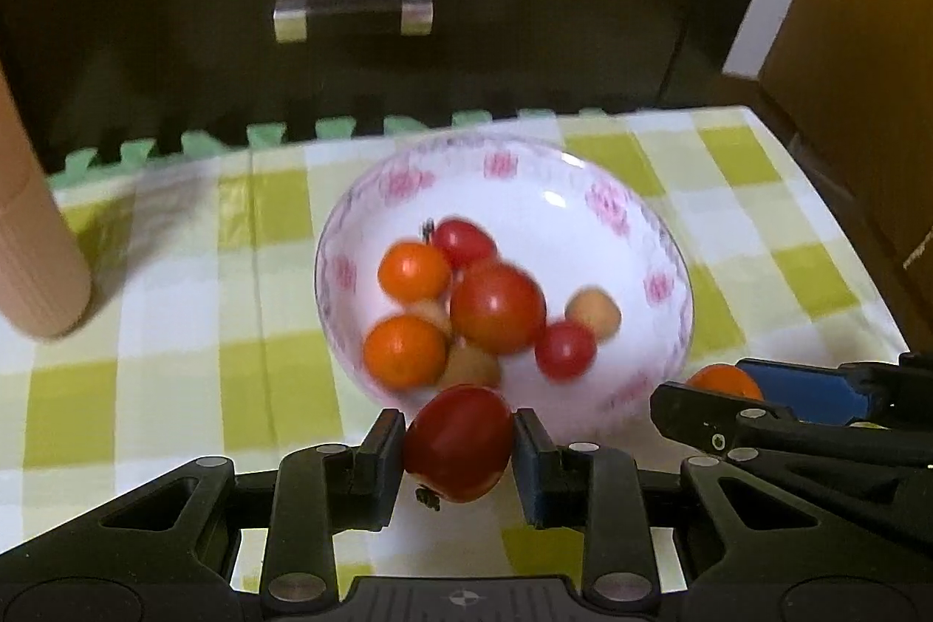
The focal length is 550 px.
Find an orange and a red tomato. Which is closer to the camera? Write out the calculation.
Orange: at (405, 352), depth: about 21.6 cm
Red tomato: at (458, 442), depth: about 13.8 cm
Comparison: 13.8 < 21.6
Answer: red tomato
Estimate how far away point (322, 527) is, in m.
0.076
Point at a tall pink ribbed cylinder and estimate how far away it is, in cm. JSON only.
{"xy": [19, 229], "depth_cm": 18.0}
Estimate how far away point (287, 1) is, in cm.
27.1
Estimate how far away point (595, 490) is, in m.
0.088
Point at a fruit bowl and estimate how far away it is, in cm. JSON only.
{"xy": [561, 219], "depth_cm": 31.1}
